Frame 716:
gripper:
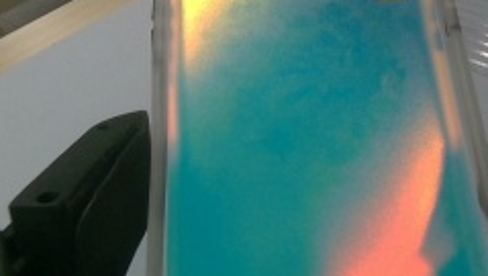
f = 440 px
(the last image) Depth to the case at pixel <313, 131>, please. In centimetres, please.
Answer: 8.6
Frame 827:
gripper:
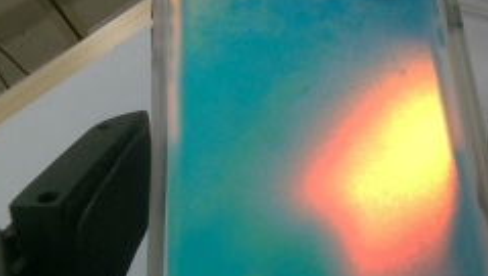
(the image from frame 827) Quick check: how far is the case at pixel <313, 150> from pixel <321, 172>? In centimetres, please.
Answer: 0.5
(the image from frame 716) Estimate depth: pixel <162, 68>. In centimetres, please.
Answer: 8.9
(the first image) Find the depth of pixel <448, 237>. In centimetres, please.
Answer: 7.9
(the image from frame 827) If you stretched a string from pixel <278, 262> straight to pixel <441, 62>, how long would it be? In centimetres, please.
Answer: 5.1
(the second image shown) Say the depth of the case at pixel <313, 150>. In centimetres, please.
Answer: 8.7
